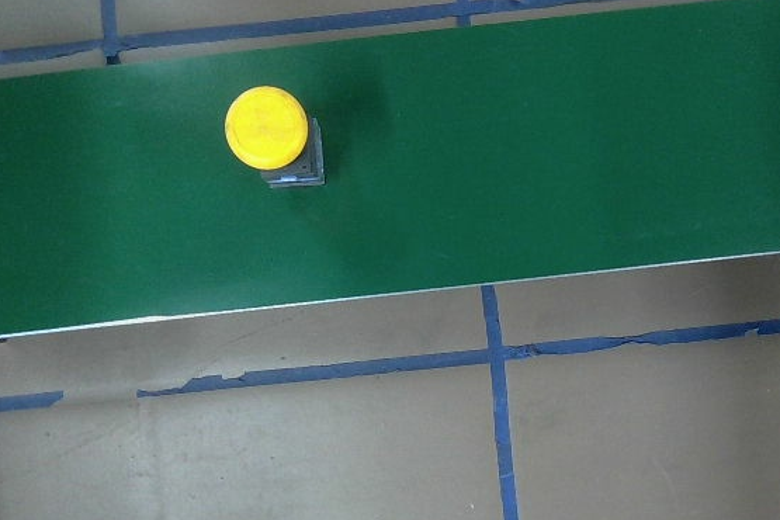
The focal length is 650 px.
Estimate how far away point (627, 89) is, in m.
0.380
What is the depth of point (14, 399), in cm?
45.2
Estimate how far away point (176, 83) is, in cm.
38.0
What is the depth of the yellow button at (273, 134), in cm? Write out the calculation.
True size ≈ 3.9 cm
Edges: (237, 98), (296, 157)
Size in the image = √((296 − 237)² + (157 − 98)²) = 83 px
Depth = focal length × true size ÷ size in the image = 650 × 3.9 ÷ 83 = 30.5 cm
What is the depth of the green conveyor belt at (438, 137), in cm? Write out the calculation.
True size ≈ 14.8 cm
Edges: (427, 33), (454, 285)
Size in the image = √((454 − 427)² + (285 − 33)²) = 253 px
Depth = focal length × true size ÷ size in the image = 650 × 14.8 ÷ 253 = 38.0 cm
